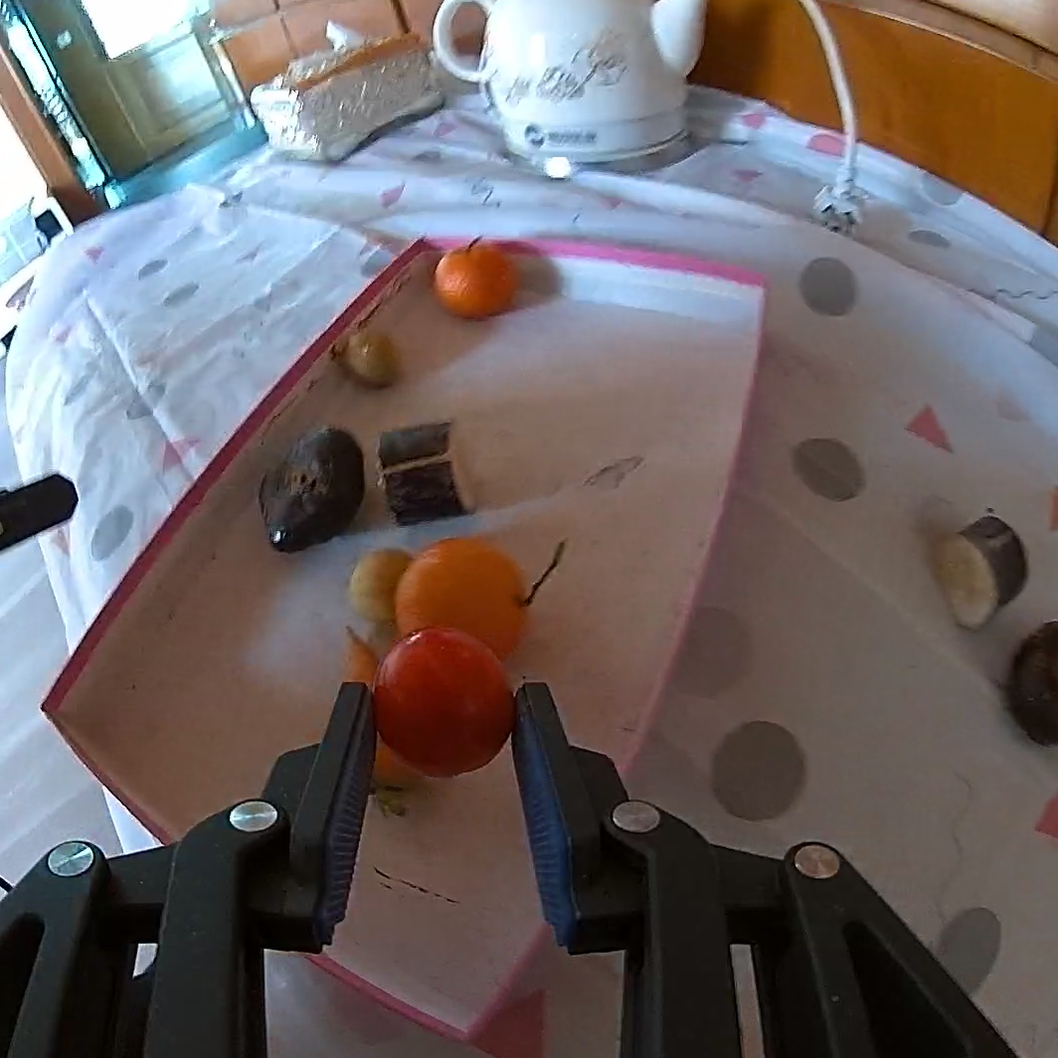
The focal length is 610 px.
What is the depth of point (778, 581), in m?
0.183
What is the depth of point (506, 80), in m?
0.346
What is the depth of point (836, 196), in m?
0.263
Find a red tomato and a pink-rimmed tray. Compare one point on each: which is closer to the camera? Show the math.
Red tomato: pixel (441, 693), depth ≈ 11.3 cm
Pink-rimmed tray: pixel (596, 406), depth ≈ 24.2 cm
Comparison: 11.3 < 24.2
Closer to the camera: red tomato
